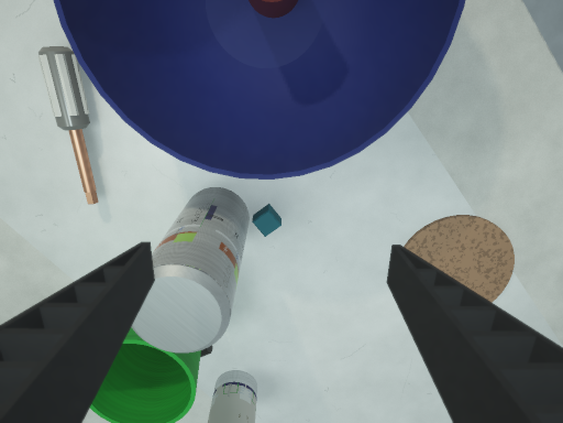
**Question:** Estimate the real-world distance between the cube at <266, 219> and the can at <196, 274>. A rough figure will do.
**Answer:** 12 centimeters.

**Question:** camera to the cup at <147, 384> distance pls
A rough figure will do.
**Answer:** 28 centimeters.

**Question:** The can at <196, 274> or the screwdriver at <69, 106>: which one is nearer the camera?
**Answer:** The can.

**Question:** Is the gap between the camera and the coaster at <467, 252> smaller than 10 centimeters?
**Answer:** Nope.

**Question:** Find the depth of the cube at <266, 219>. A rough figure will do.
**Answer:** 29 centimeters.

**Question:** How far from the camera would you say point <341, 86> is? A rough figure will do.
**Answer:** 25 centimeters.

